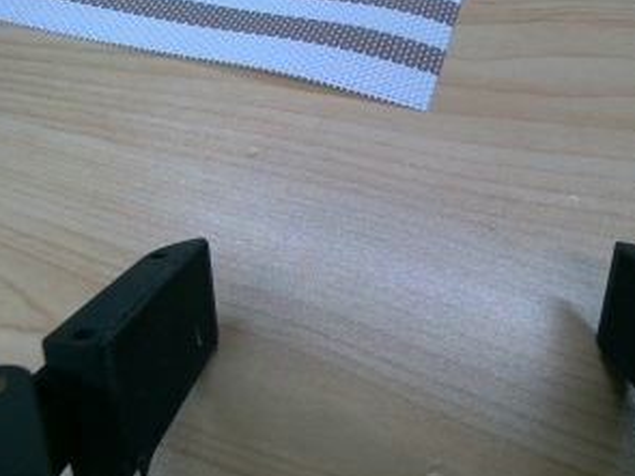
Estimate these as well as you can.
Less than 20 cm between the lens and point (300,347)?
yes

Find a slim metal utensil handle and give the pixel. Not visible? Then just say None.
None

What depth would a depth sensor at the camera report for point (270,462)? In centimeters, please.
9.3 cm

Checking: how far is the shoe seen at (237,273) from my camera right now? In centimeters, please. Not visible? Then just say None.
None

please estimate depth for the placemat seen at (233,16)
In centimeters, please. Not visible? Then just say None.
15.4 cm

